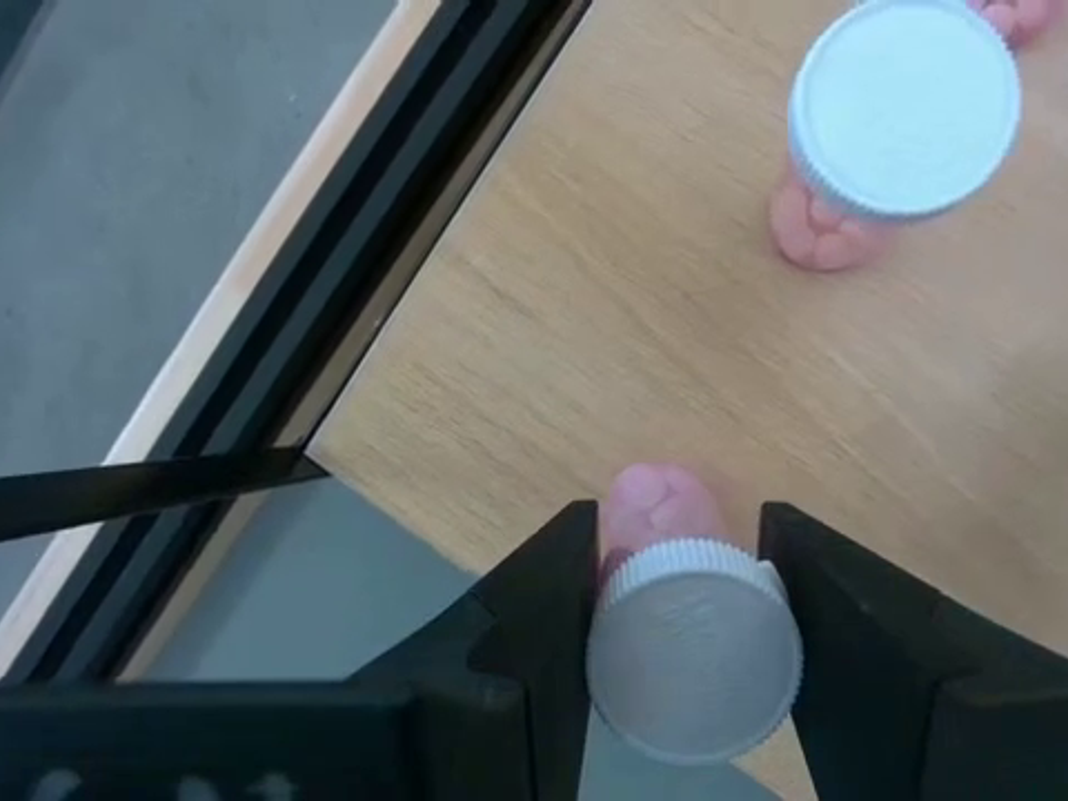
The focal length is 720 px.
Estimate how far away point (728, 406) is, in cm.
16.5
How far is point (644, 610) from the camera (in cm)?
8.1
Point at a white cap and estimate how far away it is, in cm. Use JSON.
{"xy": [695, 641], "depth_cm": 8.1}
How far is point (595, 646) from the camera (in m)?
0.08
